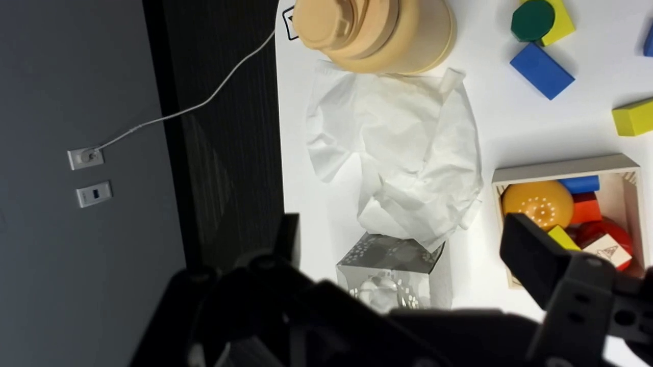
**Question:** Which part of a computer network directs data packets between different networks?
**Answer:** A router

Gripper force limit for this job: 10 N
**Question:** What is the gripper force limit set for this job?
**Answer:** 10 N

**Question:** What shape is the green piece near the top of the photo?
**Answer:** Round, like a disc

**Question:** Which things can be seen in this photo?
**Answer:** A crumpled white tissue, a shiny patterned box, a tan container, colored blocks, a box of toys, a white cord and two wall plates are in view.

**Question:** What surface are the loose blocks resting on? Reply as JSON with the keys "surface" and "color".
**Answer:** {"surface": "table", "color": "white"}

**Question:** Tell me the distance from the viewpoint to the grey patterned tissue box at column 385, row 252.
**Answer:** 45.9 cm.

**Question:** So how far away from us is the spot at pixel column 164, row 213 in this picture?
**Answer:** 158.3 cm.

